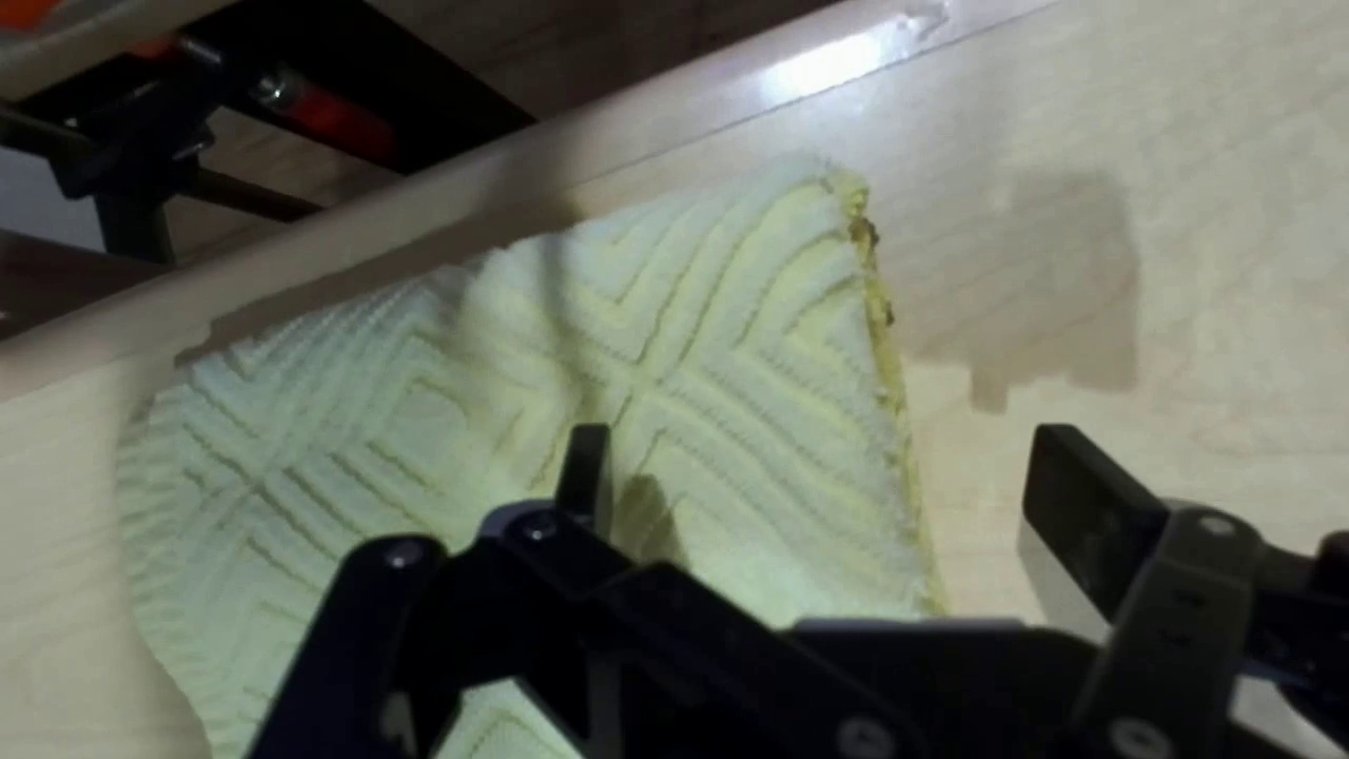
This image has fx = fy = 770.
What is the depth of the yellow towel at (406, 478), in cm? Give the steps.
Real size: about 21.1 cm
Endpoints: (121, 537), (902, 376)
Size in the image = sqrt((902 - 121)^2 + (537 - 376)^2) = 797 px
Distance = focal length * real size / size in the image = 770 * 21.1 / 797 = 20.4 cm
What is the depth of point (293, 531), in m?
0.20
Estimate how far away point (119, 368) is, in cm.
26.3
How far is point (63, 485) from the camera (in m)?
0.27
